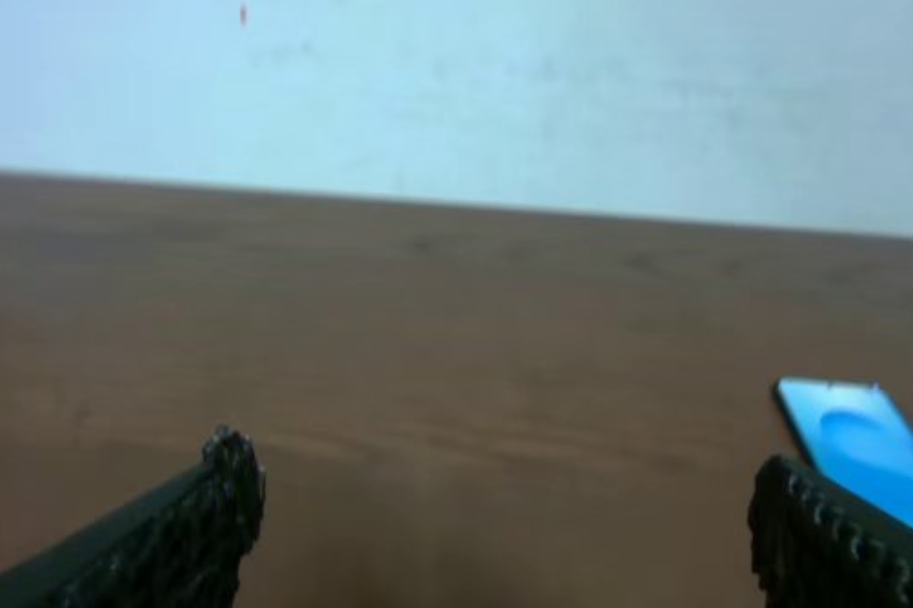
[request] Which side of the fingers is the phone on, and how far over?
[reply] 210 millimeters to the right, more or less.
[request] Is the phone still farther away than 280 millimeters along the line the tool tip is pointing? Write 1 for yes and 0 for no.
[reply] 0
